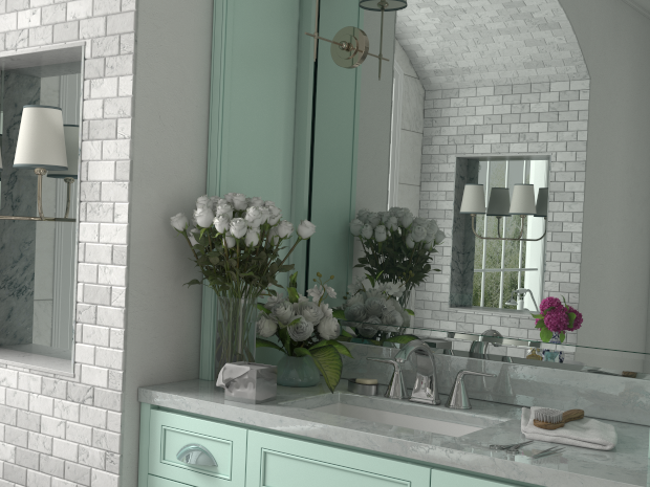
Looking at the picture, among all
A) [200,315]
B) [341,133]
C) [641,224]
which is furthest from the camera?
[341,133]

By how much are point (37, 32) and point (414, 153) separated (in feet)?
4.49

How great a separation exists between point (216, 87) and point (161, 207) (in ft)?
1.54

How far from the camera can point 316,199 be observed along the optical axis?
346 cm

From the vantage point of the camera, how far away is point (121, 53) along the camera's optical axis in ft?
9.59

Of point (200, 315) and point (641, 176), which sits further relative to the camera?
point (200, 315)

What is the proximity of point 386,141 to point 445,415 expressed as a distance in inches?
38.8

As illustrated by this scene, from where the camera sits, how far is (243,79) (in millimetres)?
3248

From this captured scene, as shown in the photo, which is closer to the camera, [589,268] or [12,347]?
[589,268]

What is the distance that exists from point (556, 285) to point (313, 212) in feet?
3.12

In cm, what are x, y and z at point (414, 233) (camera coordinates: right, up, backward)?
(31, 4, -322)

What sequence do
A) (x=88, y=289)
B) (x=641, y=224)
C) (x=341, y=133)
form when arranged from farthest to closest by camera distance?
(x=341, y=133) → (x=88, y=289) → (x=641, y=224)

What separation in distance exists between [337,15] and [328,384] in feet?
4.45

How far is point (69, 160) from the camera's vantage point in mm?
3329

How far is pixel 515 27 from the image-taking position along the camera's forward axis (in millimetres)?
3033

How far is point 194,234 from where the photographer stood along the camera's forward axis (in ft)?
9.62

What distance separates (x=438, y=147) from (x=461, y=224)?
28cm

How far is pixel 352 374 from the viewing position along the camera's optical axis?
334 centimetres

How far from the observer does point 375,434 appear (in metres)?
2.46

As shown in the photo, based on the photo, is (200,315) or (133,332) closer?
(133,332)

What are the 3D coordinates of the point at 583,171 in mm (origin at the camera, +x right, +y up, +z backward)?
(782, 219, -2903)

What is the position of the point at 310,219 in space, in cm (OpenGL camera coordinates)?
(-5, 9, -347)

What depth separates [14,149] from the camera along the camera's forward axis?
11.5 ft
